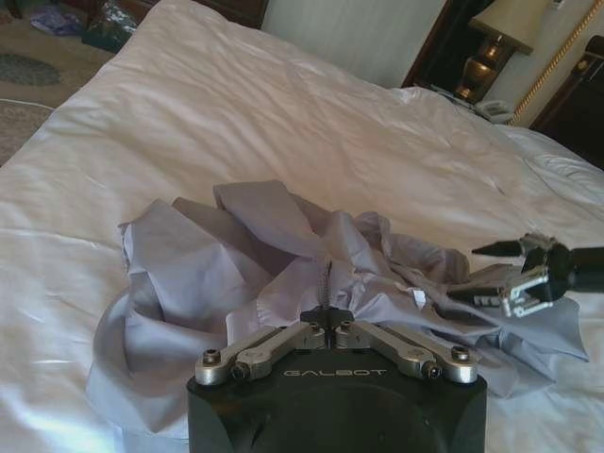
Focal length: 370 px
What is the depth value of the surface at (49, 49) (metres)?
2.14

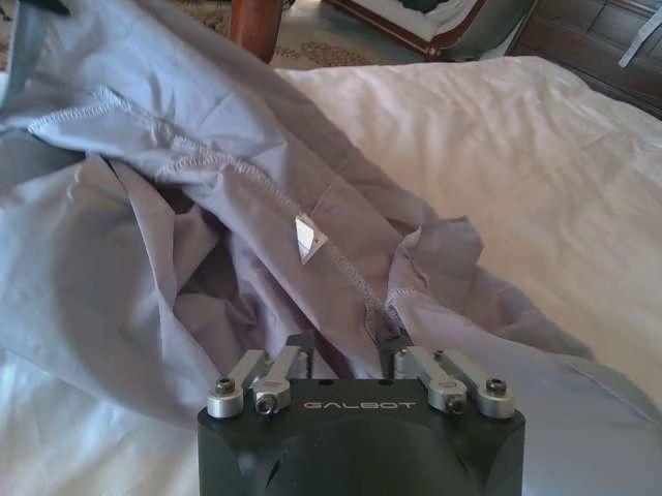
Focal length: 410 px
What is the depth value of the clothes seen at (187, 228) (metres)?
0.27

